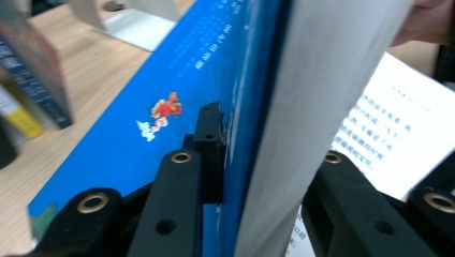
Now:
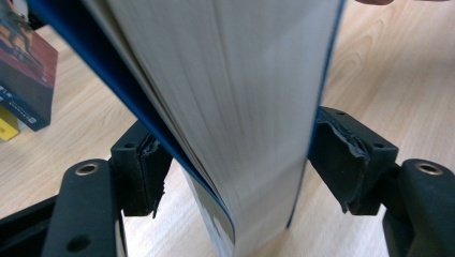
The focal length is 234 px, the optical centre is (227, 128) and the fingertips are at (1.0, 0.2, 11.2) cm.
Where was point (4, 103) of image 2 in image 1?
[42, 104]
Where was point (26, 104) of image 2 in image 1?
[59, 104]
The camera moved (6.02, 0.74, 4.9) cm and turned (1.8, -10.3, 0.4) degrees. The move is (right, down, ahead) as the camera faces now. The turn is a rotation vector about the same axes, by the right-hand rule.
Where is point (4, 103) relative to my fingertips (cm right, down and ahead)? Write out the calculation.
In image 1: (42, 104)
Lens distortion: small
Corrected for the turn = (42, 104) rotated by (-1.8, 10.3, -0.4) degrees = (103, 115)
Shift in x = 103 - 4 = 99 px
Pixels from centre = 103 - 227 = -124 px
Depth = (focal length * move right - pixels from centre * move ahead) / shift = (234 * 6.02 - (-124) * 4.9) / 99 = (1408.68 - (-607.6)) / 99 = 2016.28 / 99 = 20.4 cm
Right of the camera ≈ -19.6 cm
Down from the camera ≈ -2.3 cm
Offset = (right, down, depth) - fingertips = (-19.6, -2.3, 20.4) - (1.0, 0.2, 11.2) = (-20.6, -2.5, 9.2) cm
Is that point where the fingertips would close? no
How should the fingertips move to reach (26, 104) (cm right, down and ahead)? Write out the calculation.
In image 1: (59, 104)
Lens distortion: small
Corrected for the turn = (59, 104) rotated by (-1.8, 10.3, -0.4) degrees = (116, 114)
Shift in x = 116 - 26 = 90 px
Pixels from centre = 116 - 227 = -111 px
Depth = (focal length * move right - pixels from centre * move ahead) / shift = (234 * 6.02 - (-111) * 4.9) / 90 = (1408.68 - (-543.9)) / 90 = 1952.58 / 90 = 21.7 cm
Right of the camera ≈ -18.9 cm
Down from the camera ≈ -2.3 cm
Offset = (right, down, depth) - fingertips = (-18.9, -2.3, 21.7) - (1.0, 0.2, 11.2) = (-19.9, -2.5, 10.5) cm
Is that point where the fingertips would close? no
